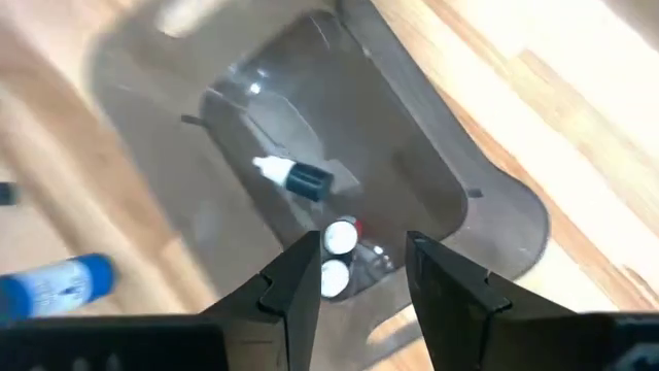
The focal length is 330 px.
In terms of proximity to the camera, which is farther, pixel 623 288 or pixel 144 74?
pixel 144 74

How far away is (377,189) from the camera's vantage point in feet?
0.715

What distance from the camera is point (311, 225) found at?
22.6cm

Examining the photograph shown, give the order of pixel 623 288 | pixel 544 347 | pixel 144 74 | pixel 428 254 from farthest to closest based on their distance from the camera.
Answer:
pixel 144 74
pixel 623 288
pixel 428 254
pixel 544 347

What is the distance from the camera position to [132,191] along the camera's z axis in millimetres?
247

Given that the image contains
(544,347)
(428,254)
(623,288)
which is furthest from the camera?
(623,288)

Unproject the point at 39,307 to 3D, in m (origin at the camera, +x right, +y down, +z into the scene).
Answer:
(-0.175, 0.072, 0.196)

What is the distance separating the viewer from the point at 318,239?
0.096m

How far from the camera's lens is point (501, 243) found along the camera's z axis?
0.676 feet

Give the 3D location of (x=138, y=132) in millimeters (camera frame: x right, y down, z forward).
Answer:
(-146, -40, 246)

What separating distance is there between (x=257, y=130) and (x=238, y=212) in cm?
5.9

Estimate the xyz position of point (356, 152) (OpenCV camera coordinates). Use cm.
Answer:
(1.4, -2.3, 22.0)

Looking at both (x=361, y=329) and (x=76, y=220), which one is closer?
(x=361, y=329)

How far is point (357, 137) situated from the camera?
0.719 ft

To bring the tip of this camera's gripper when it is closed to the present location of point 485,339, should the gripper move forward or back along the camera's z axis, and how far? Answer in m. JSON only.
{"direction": "back", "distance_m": 0.049}

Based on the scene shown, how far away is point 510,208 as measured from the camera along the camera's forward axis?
0.205m

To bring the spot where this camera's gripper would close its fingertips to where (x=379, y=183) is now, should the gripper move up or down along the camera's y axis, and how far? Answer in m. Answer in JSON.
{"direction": "up", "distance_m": 0.020}

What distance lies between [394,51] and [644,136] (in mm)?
154

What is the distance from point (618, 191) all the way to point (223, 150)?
0.250m

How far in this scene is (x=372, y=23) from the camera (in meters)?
0.216

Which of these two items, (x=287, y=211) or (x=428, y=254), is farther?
(x=287, y=211)

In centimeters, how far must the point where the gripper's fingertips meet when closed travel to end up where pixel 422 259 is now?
2.5

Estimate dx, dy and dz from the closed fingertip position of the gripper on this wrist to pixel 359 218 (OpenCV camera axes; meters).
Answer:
(0.006, 0.003, 0.111)

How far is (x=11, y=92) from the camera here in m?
0.263

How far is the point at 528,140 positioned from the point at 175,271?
0.836ft

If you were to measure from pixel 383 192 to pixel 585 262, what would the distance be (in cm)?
12.7

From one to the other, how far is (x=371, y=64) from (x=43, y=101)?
0.838 ft
